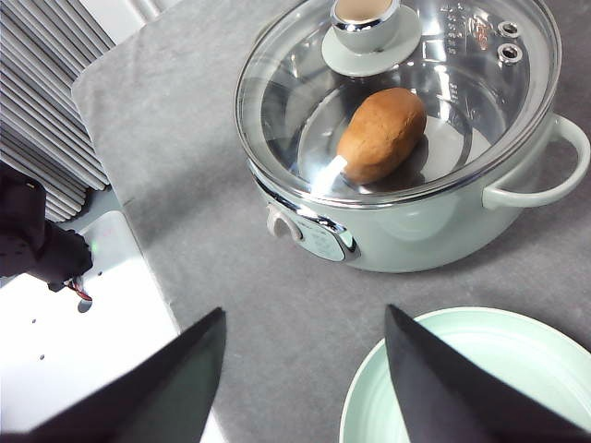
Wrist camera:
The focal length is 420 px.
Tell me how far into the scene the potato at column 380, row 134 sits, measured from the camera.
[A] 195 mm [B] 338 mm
[B]
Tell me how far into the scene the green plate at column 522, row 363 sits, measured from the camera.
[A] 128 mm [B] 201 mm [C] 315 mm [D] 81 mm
[C]
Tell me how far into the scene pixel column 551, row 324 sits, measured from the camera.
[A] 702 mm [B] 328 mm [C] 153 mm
[B]
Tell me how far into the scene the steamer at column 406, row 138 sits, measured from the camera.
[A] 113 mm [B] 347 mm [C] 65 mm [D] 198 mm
[B]
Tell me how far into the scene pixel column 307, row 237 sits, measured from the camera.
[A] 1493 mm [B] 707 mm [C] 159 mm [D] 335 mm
[D]
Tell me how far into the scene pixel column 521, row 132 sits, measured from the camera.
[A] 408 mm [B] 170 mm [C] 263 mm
[C]
